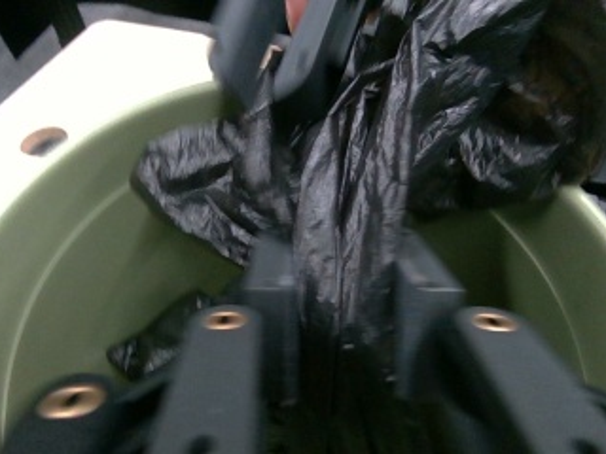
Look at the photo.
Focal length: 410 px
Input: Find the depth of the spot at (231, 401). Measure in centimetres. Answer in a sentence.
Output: Looking through the camera, the spot at (231, 401) is about 5 cm away.
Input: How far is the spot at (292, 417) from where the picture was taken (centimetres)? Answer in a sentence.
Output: Looking through the camera, the spot at (292, 417) is about 9 cm away.
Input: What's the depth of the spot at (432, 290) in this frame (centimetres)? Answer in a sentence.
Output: Looking through the camera, the spot at (432, 290) is about 8 cm away.
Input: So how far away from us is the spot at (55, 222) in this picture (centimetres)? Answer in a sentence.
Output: Along the camera's viewing axis, the spot at (55, 222) is 16 cm out.
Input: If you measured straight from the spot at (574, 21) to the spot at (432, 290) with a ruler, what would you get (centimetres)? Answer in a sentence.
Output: The vector from the spot at (574, 21) to the spot at (432, 290) has a length of 11 cm.
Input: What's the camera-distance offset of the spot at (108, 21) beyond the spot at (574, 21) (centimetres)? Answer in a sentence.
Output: Along the optical axis, the spot at (108, 21) is offset behind the spot at (574, 21) by 46 cm.
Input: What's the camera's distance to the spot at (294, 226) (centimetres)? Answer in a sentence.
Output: As far as I can tell, the spot at (294, 226) is 9 cm from the camera.
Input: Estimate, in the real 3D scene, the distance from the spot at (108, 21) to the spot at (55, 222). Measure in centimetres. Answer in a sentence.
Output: The 3D distance between the spot at (108, 21) and the spot at (55, 222) comes to 55 cm.
